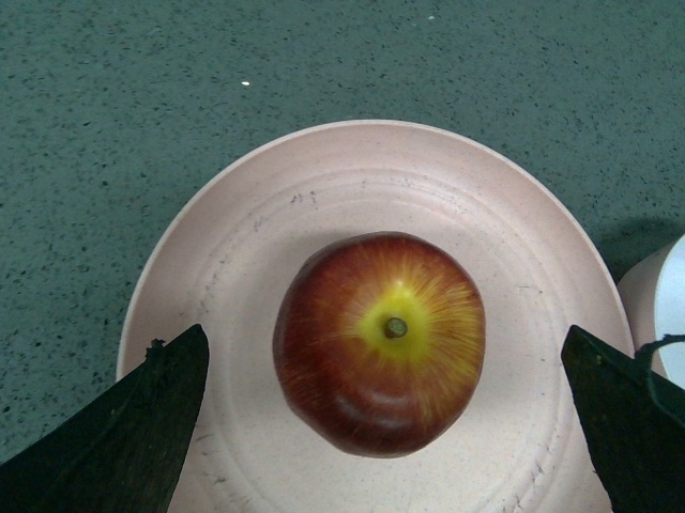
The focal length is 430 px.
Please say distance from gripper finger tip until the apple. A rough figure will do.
0.03 m
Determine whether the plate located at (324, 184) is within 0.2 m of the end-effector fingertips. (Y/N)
Y
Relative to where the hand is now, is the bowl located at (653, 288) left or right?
right
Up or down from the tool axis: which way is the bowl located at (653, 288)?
down
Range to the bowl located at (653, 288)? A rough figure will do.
0.19 m
